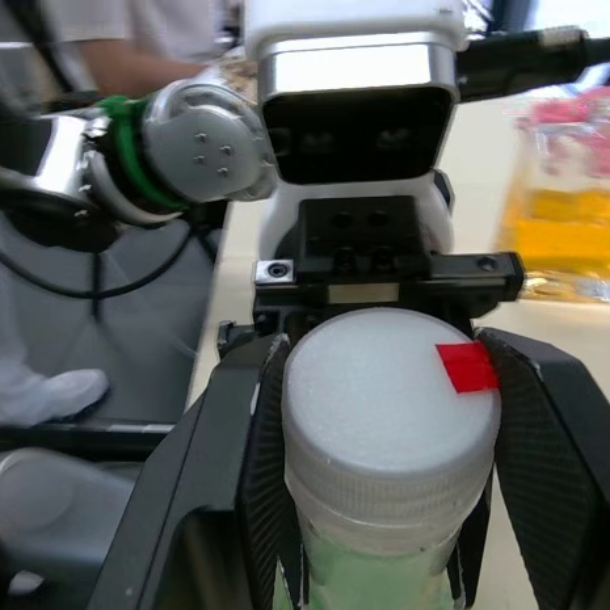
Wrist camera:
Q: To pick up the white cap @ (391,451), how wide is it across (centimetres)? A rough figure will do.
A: Around 3 centimetres across.
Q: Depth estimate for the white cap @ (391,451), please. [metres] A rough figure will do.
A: 0.08 metres.
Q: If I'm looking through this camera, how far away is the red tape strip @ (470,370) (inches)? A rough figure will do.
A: 4 inches or so.
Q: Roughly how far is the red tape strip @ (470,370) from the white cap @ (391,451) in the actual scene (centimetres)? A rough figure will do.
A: Straight line: 2 centimetres.
